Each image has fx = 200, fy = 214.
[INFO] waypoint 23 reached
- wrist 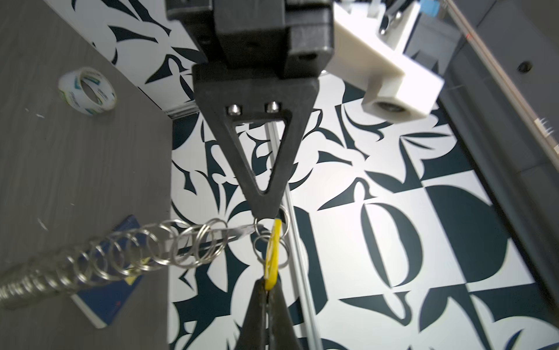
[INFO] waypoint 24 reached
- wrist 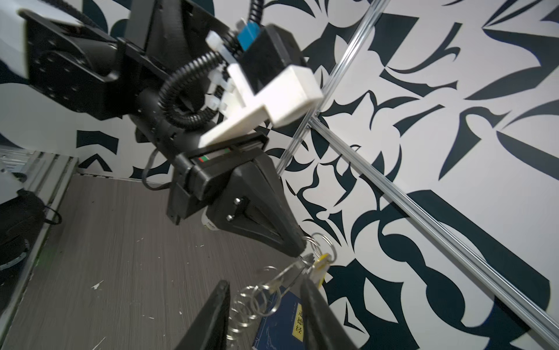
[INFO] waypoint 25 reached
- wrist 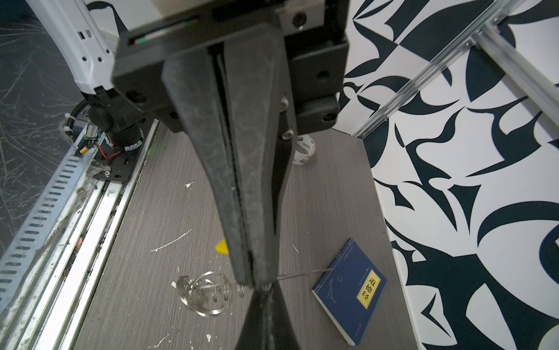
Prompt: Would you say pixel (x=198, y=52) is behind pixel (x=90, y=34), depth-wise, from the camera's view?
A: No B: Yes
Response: A

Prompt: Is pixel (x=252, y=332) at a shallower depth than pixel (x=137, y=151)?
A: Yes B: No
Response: A

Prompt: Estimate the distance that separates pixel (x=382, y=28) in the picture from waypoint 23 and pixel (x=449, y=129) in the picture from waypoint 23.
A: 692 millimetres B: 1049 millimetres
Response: A

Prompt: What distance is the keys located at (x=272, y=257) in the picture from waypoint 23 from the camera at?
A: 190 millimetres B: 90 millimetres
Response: B

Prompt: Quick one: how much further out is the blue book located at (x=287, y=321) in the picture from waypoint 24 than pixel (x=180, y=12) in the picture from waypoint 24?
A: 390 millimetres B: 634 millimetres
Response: A

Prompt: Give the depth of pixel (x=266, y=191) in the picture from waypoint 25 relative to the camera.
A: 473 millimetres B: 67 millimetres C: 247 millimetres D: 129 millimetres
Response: B

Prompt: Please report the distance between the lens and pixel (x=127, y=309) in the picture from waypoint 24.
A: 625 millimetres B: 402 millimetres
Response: B

